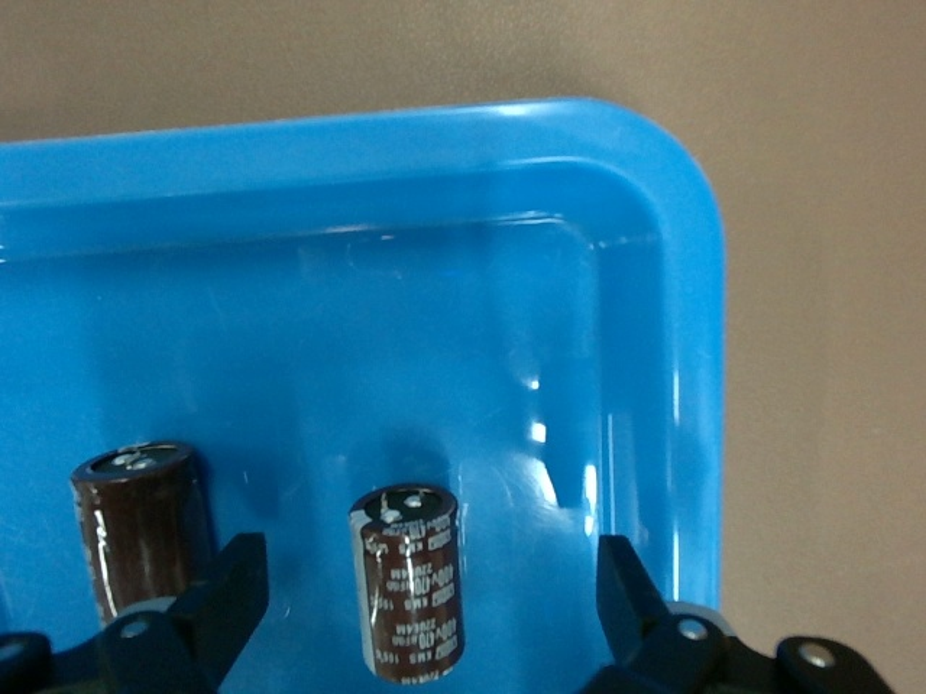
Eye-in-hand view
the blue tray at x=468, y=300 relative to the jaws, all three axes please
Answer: right 0 inches, then up 3 inches, then forward 0 inches
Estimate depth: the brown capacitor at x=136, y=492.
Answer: about 6 inches
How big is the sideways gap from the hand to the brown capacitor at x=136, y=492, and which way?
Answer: left 3 inches
